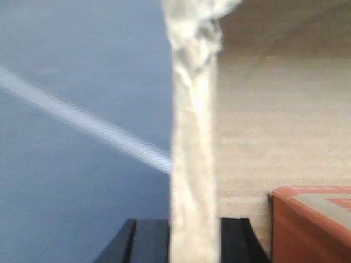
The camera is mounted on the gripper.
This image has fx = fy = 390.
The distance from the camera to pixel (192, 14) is 84 millimetres.
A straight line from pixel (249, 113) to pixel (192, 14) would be 187 millimetres long.
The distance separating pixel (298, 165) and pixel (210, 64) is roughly 200 millimetres.
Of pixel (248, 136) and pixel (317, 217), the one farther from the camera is pixel (248, 136).
